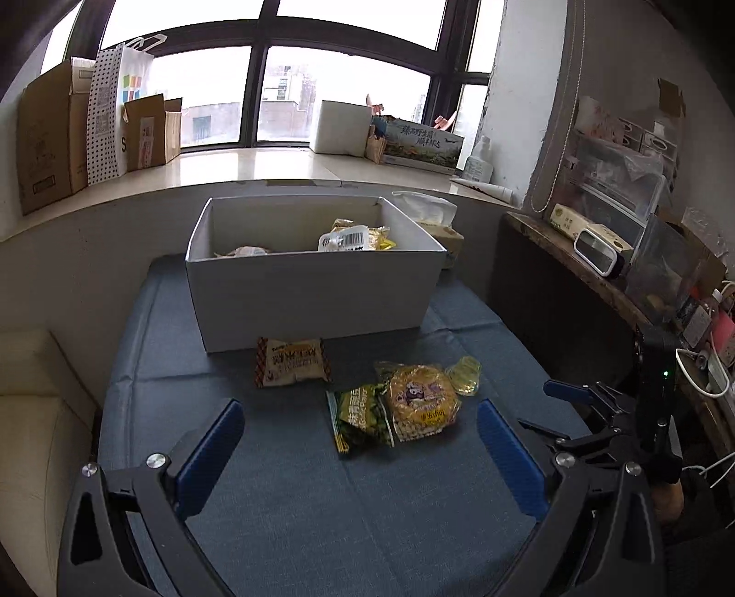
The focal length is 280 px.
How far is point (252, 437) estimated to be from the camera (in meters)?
0.229

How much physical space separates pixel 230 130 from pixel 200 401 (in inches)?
37.70

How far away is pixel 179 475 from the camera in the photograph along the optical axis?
0.059m

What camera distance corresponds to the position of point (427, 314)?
42.0cm

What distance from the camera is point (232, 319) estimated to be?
0.899 ft

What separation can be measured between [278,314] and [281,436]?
12.6 centimetres

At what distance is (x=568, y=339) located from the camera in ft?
3.215

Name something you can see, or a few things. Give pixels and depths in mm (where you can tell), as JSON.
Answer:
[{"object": "brown packet", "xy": [291, 360], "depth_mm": 285}, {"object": "cream cushion", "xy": [27, 436]}, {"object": "wooden shelf", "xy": [588, 270], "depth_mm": 468}, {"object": "clear jelly cup", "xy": [465, 374]}, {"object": "green pea packet", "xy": [360, 419], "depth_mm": 238}, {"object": "paper bag", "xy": [110, 115]}]

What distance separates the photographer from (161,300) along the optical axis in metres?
0.342

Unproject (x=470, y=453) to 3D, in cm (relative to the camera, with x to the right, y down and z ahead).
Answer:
(11.0, 13.8, 25.0)

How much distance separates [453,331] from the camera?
0.398m

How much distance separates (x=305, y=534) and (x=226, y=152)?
36.44 inches

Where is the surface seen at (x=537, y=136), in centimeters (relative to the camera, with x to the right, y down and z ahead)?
(50.0, -52.1, 56.4)

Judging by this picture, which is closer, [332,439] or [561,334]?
[332,439]

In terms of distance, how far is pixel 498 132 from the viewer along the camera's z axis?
687 mm

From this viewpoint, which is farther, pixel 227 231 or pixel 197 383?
pixel 227 231

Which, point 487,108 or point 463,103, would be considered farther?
point 463,103

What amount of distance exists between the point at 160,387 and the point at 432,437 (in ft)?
0.956
